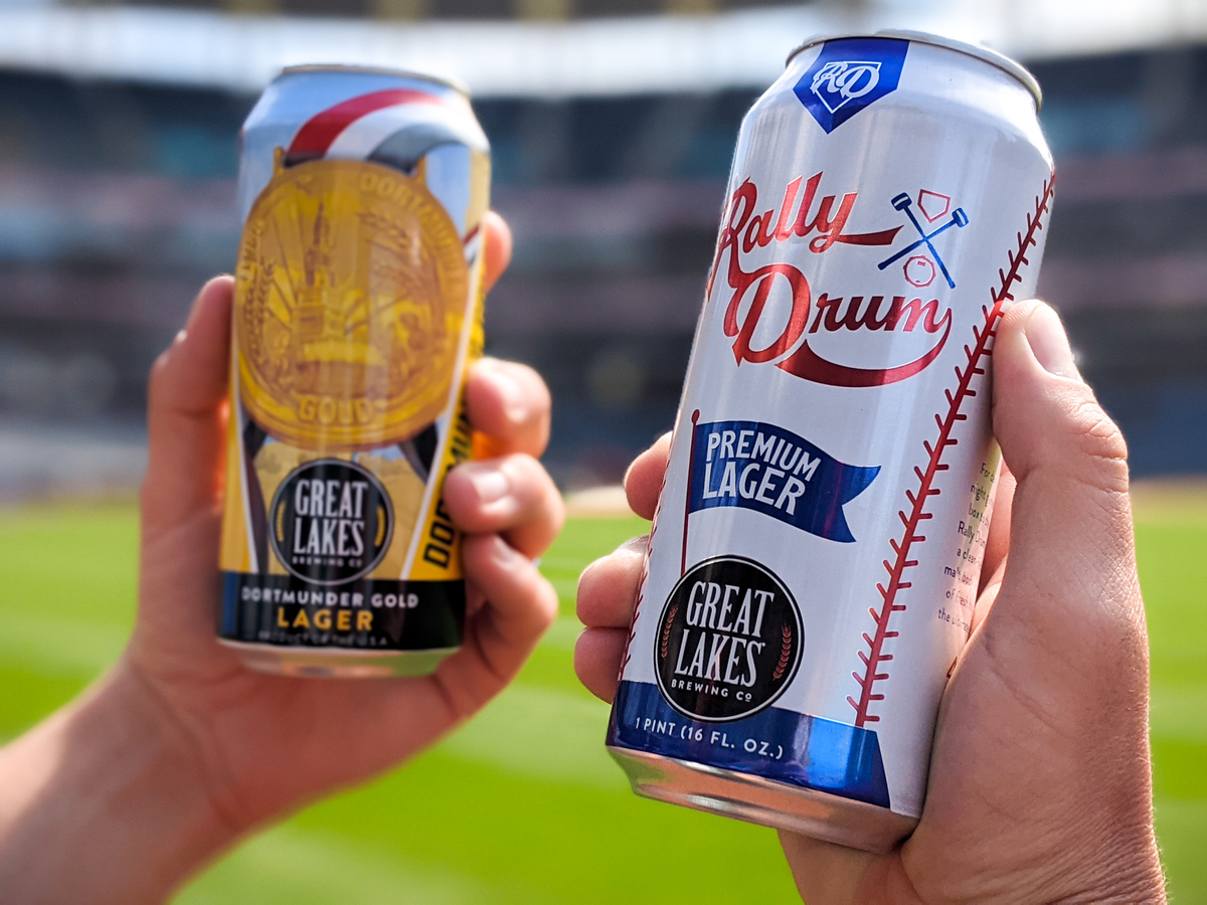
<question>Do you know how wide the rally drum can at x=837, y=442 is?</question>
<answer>About 0.066 m</answer>
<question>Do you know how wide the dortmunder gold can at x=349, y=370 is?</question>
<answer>About 0.058 m</answer>
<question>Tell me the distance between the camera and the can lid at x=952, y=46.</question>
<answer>About 0.369 m</answer>
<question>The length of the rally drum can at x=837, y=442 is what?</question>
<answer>About 0.164 m</answer>
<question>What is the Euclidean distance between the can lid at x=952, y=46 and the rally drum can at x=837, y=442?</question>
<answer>About 0.091 m</answer>
